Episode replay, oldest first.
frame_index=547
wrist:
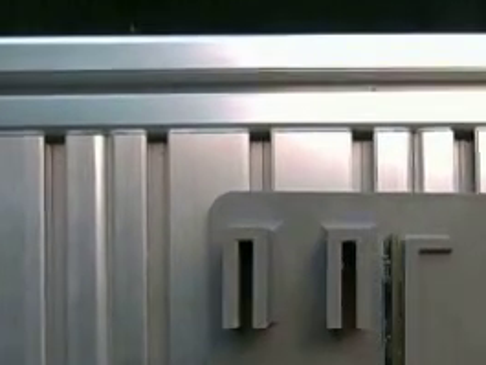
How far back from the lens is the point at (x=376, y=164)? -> ~27.9 cm
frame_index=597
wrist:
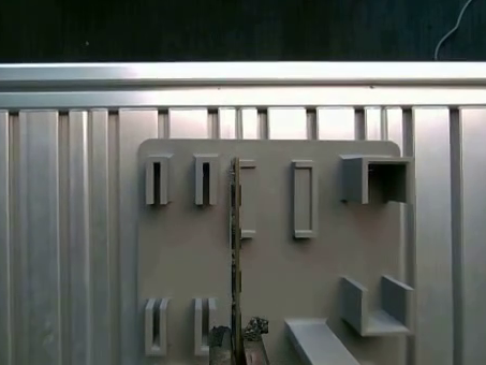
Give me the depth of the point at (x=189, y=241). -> ~33.1 cm
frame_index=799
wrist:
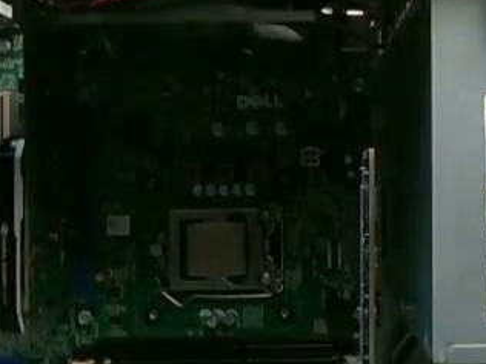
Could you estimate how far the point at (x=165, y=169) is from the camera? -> ~35.9 cm
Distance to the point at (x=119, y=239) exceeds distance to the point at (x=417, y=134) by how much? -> ~12.4 cm
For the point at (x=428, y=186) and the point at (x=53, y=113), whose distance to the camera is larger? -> The point at (x=53, y=113)
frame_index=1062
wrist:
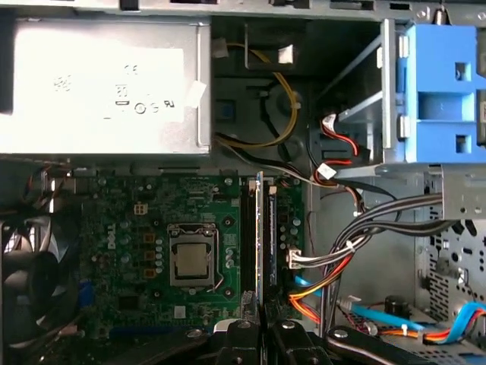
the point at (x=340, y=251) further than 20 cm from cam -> Yep
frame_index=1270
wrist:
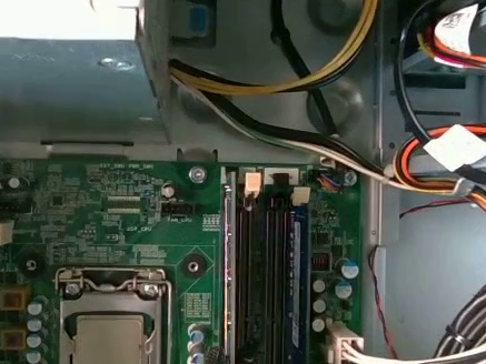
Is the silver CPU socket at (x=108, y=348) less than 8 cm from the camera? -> Nope
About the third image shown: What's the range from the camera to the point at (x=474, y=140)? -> ~20.3 cm
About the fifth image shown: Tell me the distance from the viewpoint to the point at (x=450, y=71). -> ~22.8 cm
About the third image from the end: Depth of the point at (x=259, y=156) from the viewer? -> ~35.3 cm
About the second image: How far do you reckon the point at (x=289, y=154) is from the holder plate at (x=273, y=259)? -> ~8.3 cm
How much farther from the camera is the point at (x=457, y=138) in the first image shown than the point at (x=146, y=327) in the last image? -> 8.0 cm
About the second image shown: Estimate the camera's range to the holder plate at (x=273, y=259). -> ~33.9 cm
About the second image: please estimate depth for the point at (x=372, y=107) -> ~35.3 cm
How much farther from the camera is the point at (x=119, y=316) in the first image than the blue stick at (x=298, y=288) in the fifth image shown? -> 8.7 cm
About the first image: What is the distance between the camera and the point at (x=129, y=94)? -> ~29.8 cm
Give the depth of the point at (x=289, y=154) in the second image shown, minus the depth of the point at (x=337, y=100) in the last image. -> 10.8 cm
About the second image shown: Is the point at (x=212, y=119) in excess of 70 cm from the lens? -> Nope
